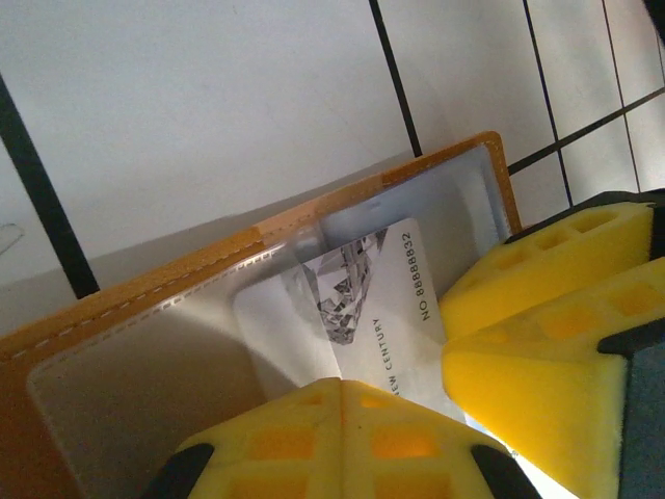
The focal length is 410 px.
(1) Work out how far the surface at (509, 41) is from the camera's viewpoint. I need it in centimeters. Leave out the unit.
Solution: 17.0
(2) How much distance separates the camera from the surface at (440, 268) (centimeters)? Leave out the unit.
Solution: 12.6
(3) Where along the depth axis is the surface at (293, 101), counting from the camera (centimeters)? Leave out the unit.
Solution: 10.3
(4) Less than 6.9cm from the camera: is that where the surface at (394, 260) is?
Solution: No.
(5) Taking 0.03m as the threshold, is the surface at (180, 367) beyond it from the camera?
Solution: Yes.
